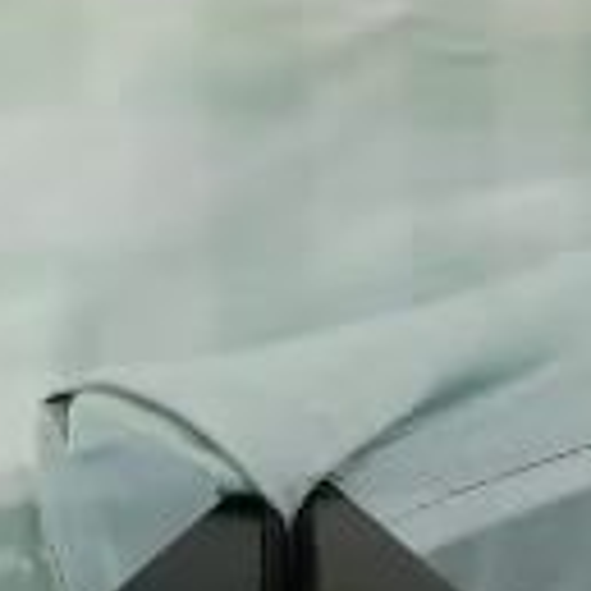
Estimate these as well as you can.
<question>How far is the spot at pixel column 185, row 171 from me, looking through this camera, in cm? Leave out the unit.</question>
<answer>36.3</answer>
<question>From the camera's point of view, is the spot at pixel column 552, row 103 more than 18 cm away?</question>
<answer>Yes.</answer>
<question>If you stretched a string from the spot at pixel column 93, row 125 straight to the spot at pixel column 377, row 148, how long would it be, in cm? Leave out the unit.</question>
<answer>10.2</answer>
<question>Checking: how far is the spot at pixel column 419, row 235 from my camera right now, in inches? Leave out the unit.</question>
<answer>15.7</answer>
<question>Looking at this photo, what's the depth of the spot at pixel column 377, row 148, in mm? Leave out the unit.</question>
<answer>393</answer>
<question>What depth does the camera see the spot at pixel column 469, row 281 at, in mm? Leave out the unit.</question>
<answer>408</answer>
